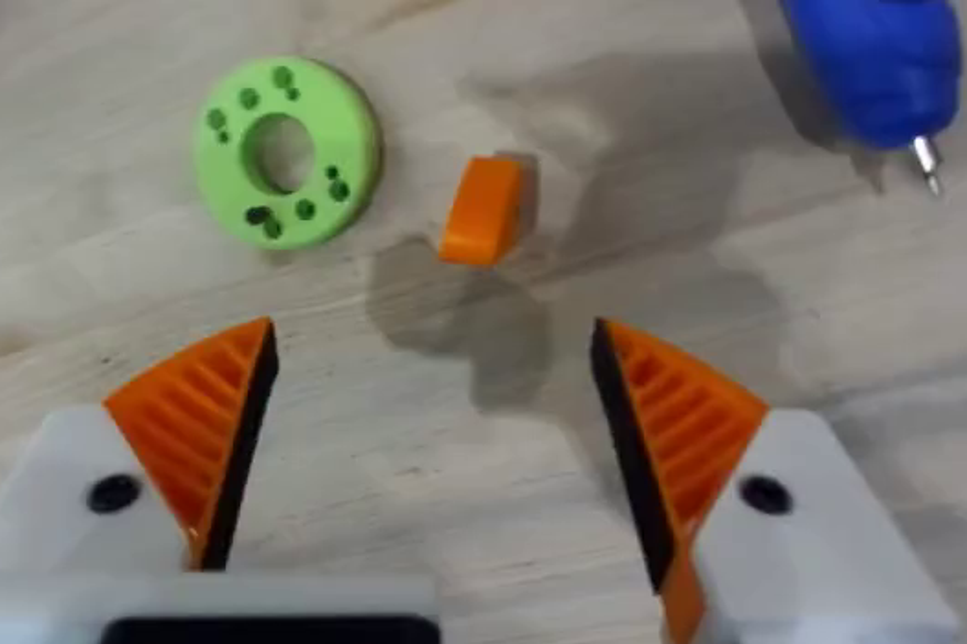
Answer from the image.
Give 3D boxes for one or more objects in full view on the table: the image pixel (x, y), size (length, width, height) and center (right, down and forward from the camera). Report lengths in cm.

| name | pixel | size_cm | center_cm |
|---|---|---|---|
| orange plastic block | [481, 226] | [4.0, 2.3, 9.0] | [0.4, -4.6, 27.5] |
| green plastic ring | [336, 116] | [8.8, 8.5, 2.8] | [-9.2, -7.9, 31.3] |

